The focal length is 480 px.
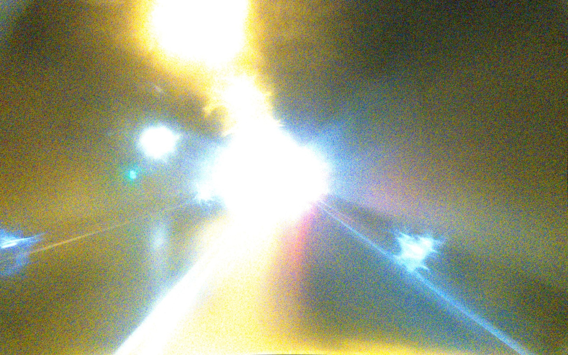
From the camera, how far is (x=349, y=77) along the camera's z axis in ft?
61.3

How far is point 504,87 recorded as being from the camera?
8.28 meters

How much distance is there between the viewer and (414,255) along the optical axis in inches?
342

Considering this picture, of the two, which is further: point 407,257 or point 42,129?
point 42,129

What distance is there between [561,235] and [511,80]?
2738 millimetres

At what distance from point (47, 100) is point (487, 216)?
11.6 metres

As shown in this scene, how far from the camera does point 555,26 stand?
6.58 m

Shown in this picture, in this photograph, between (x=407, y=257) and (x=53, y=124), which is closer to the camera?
(x=407, y=257)

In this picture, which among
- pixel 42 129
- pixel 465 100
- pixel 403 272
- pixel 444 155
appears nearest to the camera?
pixel 403 272

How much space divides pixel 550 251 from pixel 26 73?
11927mm

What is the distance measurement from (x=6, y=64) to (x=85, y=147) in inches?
207

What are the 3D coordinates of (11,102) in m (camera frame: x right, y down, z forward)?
(-6.66, -1.66, 11.48)

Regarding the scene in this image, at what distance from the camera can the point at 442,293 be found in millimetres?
6355

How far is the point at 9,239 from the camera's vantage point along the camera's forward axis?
1025 centimetres

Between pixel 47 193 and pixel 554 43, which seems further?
pixel 47 193

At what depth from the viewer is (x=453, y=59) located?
10.1 metres

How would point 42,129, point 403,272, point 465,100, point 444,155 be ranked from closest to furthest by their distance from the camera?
point 403,272 → point 465,100 → point 444,155 → point 42,129

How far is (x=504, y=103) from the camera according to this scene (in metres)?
8.22

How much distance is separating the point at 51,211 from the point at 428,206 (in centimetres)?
1026

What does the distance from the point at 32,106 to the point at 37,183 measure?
1989 millimetres

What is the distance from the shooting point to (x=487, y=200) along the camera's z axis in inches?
348

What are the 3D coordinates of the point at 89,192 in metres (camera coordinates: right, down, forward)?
(-6.86, 0.58, 16.45)

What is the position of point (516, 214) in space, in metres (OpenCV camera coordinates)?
(3.74, 0.61, 7.83)
